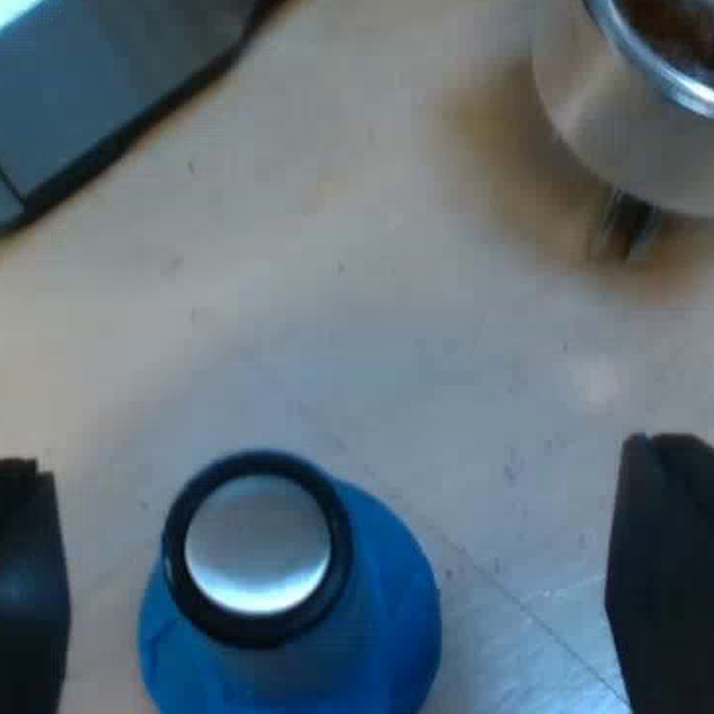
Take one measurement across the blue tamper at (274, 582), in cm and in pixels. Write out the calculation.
Real size ≈ 4.9 cm
Edges: (149, 582), (435, 582)
Size in pixels = 435 - 149 = 286 px
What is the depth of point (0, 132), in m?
0.215
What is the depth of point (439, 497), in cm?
21.6
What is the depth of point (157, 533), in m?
0.216
